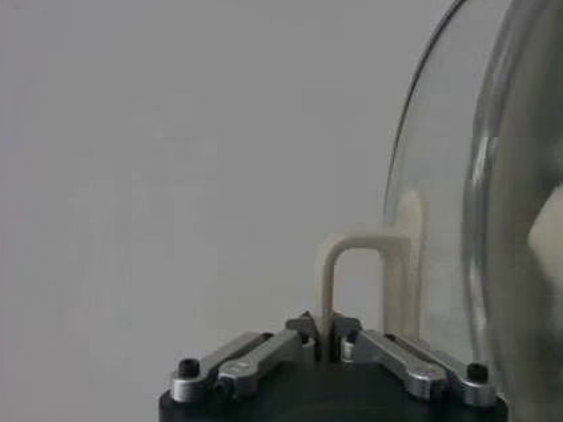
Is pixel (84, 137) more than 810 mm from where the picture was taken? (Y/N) N
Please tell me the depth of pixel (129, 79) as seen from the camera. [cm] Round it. 46 cm
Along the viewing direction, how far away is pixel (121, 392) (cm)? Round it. 50 cm
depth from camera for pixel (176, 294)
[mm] 482 mm
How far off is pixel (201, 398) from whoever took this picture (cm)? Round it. 15 cm
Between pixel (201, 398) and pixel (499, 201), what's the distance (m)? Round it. 0.24 m
